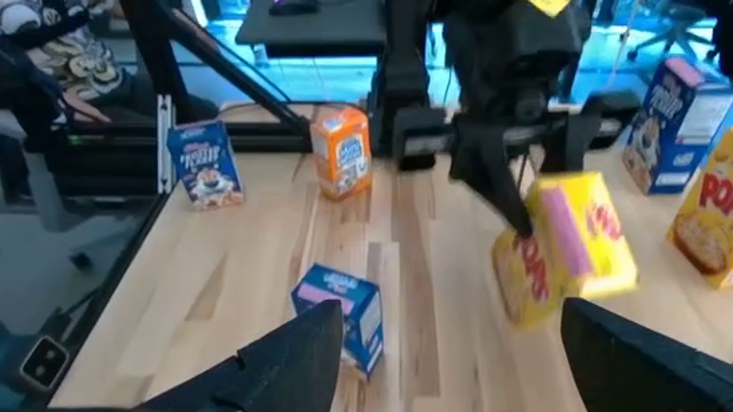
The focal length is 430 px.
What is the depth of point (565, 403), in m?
0.46
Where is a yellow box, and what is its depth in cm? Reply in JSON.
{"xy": [573, 260], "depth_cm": 23.7}
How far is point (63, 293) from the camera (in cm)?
147.7
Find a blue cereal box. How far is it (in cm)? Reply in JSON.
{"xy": [198, 141], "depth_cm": 58.4}
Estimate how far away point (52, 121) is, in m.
0.73
